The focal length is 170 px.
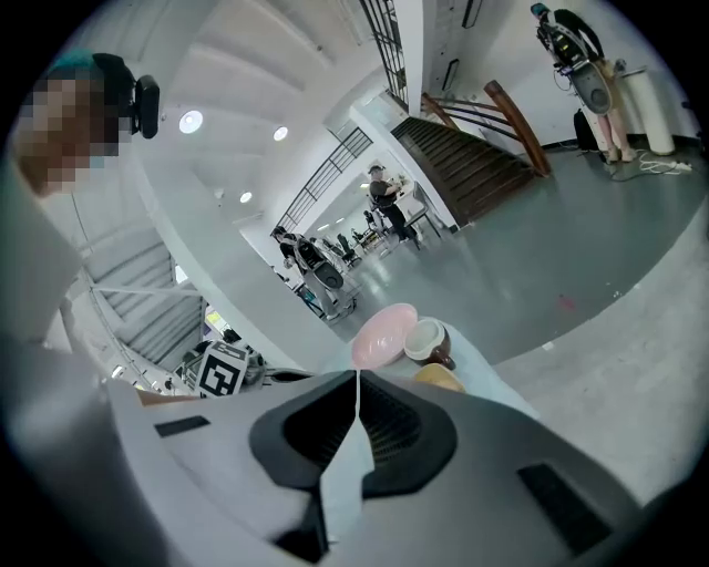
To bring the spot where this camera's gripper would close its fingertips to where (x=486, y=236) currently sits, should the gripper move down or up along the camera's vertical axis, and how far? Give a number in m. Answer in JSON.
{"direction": "up", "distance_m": 0.533}

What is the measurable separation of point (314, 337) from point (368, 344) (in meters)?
0.296

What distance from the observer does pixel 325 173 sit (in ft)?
17.040

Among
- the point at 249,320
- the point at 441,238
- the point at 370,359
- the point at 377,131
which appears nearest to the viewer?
the point at 370,359

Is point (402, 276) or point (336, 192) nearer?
point (402, 276)

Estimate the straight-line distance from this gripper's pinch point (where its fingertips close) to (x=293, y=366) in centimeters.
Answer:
64.1

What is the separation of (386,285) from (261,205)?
21.713 feet

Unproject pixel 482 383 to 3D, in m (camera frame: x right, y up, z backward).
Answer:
(0.221, -0.172, -0.229)

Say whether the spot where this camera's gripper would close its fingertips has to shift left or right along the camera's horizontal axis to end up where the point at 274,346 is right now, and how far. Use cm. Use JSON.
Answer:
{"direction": "left", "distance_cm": 31.0}

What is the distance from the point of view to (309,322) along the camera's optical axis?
0.751 metres

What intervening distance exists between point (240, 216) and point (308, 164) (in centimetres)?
335.0

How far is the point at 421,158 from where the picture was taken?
1584mm

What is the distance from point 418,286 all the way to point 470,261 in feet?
1.819

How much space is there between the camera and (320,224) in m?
6.149

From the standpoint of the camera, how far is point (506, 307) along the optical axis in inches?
29.31

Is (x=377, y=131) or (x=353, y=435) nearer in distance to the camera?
(x=353, y=435)

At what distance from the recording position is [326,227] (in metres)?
6.225

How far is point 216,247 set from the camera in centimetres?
55.4

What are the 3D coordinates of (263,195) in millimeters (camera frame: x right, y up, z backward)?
(-3791, 3671, -5770)

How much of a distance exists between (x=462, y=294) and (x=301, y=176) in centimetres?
642.4

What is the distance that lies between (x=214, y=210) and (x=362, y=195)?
224.63 inches

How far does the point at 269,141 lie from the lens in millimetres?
4404

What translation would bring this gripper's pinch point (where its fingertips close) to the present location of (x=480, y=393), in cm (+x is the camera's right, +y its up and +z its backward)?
(21.5, -12.9, -10.9)

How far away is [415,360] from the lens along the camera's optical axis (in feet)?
1.044

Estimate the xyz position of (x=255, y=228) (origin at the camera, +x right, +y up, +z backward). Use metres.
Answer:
(-4.135, 2.342, -6.017)

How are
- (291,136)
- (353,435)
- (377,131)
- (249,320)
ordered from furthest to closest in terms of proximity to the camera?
1. (291,136)
2. (377,131)
3. (249,320)
4. (353,435)

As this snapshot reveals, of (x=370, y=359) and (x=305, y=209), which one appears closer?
(x=370, y=359)
